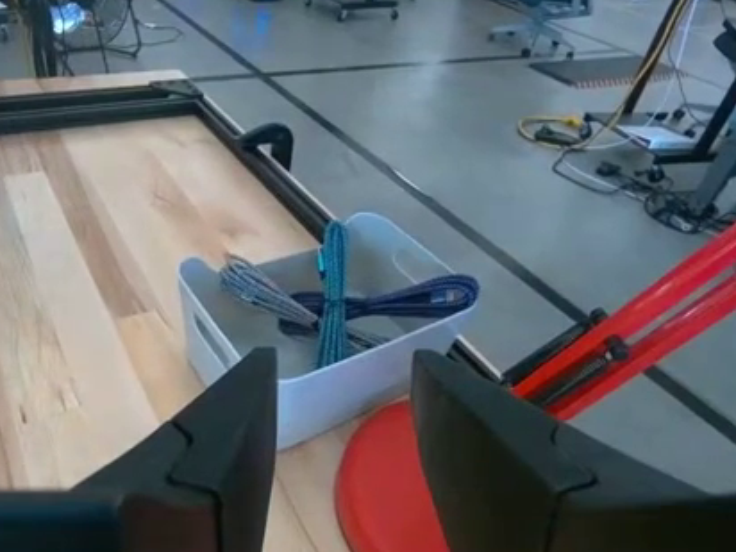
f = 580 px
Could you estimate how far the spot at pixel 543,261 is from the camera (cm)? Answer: About 226.9 centimeters.
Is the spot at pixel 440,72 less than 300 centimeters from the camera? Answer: No.
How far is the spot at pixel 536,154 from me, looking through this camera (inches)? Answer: About 120.0 inches.
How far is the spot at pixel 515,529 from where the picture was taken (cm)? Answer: About 7.1 centimeters.
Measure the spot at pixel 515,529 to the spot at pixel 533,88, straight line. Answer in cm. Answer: About 411.2 centimeters.
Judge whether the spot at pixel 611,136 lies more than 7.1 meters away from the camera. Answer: No.
